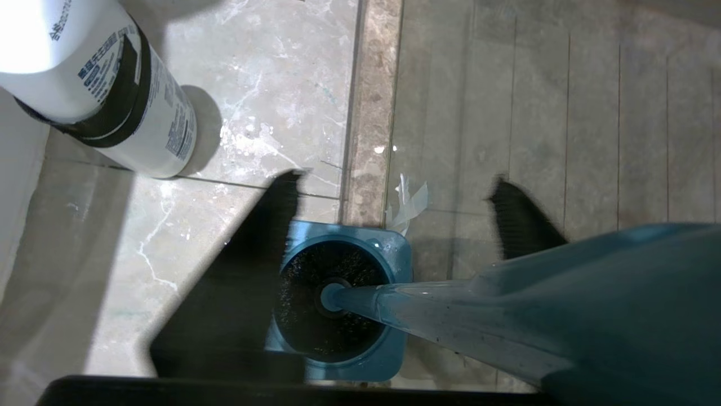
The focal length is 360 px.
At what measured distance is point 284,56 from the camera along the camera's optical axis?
41.8 cm

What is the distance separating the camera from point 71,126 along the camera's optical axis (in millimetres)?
216

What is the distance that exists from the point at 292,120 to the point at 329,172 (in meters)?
0.072

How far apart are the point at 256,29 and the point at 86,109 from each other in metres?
0.262

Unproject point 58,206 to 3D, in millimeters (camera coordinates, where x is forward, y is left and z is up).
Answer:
(366, 311, -4)

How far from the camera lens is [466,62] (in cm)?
42.9

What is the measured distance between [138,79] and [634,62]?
610 millimetres

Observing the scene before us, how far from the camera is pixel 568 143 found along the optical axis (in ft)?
1.494

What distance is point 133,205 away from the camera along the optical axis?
14.85 inches

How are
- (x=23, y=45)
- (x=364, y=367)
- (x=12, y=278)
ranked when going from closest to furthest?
(x=23, y=45) → (x=364, y=367) → (x=12, y=278)

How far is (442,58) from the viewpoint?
42.0cm

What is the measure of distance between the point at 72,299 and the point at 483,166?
45.5cm

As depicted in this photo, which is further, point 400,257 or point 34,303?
point 34,303

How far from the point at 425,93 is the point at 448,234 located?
15.9cm

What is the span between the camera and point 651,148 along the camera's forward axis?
1.610ft

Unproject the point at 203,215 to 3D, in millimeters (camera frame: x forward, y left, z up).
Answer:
(385, 170, -13)

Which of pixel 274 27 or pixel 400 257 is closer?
pixel 400 257

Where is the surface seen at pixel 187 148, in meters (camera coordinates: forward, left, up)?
(0.365, 0.177, 0.055)

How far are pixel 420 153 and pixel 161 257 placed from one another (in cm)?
29.3

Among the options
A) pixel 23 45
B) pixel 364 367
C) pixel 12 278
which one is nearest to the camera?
pixel 23 45

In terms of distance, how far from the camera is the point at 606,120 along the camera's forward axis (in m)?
0.478

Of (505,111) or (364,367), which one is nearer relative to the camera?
(364,367)

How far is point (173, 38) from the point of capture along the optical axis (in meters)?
0.404
